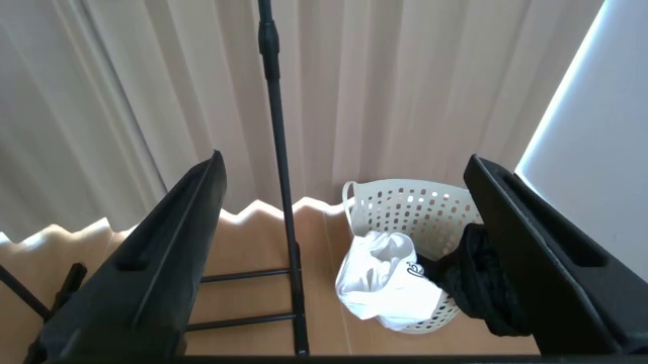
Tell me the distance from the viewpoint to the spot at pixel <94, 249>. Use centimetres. Looks like 117.2 cm.
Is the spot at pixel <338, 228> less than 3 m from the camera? Yes
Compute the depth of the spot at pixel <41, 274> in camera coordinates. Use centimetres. The spot at pixel <41, 274> sits about 109.7 cm away.
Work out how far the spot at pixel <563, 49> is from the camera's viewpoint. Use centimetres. Close to 104.5 cm.
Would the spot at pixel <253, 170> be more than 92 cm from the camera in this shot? Yes
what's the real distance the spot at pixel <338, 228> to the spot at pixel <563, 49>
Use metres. It comes to 0.962 m.
